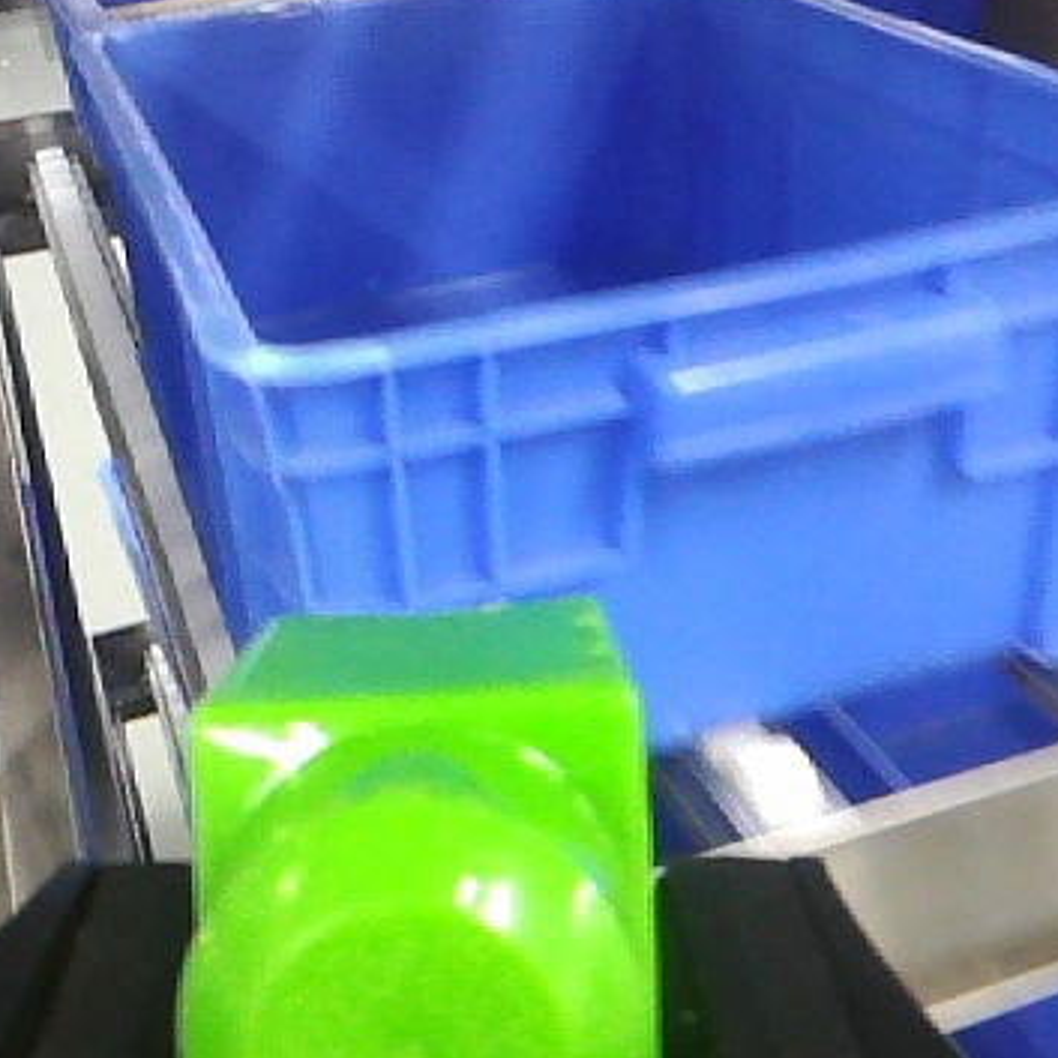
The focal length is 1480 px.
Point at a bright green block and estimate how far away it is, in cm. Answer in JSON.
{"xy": [424, 990], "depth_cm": 8.5}
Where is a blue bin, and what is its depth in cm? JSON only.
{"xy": [723, 301], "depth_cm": 38.4}
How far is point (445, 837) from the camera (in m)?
0.089
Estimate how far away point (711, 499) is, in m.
0.419
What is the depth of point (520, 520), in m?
0.403
